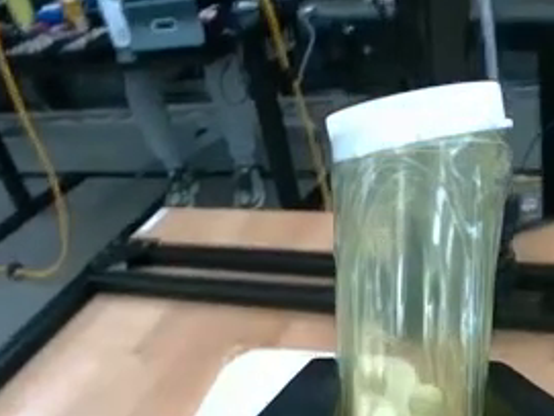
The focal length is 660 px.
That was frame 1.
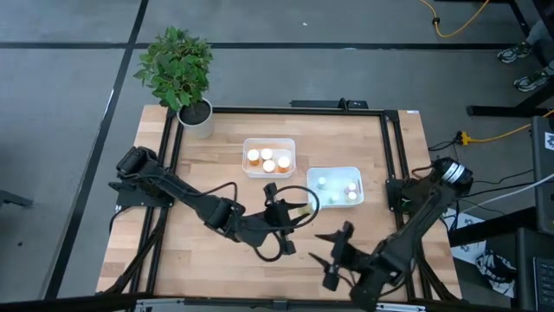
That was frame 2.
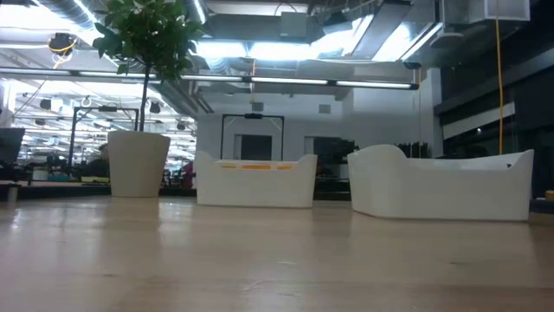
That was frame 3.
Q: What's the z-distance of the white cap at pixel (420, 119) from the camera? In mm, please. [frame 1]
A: I'd estimate 91 millimeters.
